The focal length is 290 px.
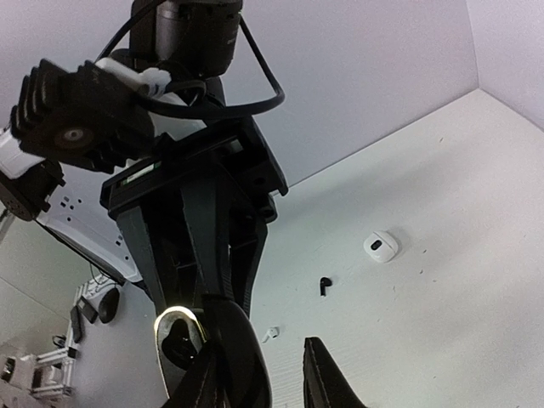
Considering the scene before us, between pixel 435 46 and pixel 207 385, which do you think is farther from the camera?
pixel 435 46

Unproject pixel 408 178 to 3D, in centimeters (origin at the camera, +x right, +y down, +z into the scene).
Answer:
(26.6, -4.8, 50.2)

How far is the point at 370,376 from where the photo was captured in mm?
328

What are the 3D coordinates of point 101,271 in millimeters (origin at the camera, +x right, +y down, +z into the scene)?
(-486, 198, 756)

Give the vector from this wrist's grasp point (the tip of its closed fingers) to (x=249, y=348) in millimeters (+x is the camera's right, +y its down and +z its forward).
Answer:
(-5, 1, 5)

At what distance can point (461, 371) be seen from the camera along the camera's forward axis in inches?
10.56

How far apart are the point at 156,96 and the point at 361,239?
17.07 inches

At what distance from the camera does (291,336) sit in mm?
426

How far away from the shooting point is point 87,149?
0.09 meters

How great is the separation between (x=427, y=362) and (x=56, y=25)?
763mm

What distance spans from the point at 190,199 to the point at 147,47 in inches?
4.51

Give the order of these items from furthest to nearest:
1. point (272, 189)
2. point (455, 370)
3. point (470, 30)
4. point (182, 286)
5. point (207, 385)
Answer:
point (470, 30), point (455, 370), point (272, 189), point (182, 286), point (207, 385)

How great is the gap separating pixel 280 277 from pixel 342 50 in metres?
0.43

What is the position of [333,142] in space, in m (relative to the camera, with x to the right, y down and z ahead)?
(0.143, -0.131, 0.597)

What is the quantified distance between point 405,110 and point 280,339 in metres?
0.53

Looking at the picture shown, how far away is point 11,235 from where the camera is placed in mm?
1083

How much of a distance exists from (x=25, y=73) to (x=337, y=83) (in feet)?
1.97

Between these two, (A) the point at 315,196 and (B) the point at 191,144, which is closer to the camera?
(B) the point at 191,144

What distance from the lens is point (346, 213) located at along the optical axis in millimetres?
528

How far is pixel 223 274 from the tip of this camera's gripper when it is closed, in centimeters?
3.9

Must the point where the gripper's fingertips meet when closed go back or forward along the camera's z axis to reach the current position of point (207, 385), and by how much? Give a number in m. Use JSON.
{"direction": "back", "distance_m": 0.024}

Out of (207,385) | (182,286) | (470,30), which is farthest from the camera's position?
(470,30)

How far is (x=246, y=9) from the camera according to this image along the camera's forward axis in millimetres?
402

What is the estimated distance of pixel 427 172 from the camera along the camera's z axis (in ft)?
1.60

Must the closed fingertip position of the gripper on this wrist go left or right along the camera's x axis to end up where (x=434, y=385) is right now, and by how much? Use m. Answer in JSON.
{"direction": "right", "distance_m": 0.212}

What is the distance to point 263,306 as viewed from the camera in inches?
19.23

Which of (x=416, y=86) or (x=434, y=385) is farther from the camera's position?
(x=416, y=86)
